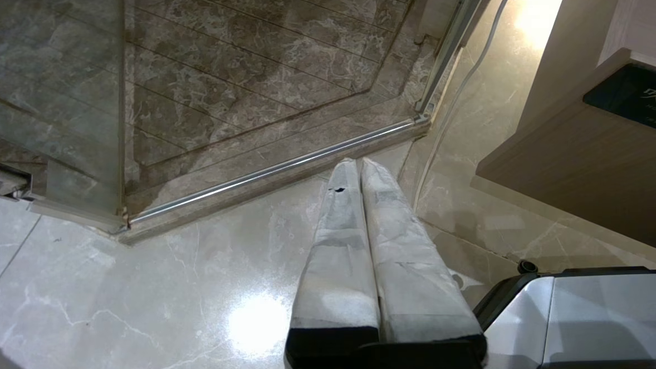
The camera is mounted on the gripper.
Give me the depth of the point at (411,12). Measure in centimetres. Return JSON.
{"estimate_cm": 68.1}
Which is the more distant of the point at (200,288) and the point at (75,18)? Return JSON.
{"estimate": "point at (75,18)"}
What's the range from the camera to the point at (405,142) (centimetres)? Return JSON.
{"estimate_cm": 61.6}
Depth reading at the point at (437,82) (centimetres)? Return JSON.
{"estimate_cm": 58.8}
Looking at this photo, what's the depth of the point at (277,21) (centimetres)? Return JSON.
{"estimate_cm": 65.8}
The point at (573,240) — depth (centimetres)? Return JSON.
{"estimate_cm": 57.6}
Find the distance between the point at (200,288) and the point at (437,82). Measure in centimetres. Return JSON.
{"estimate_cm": 48.6}
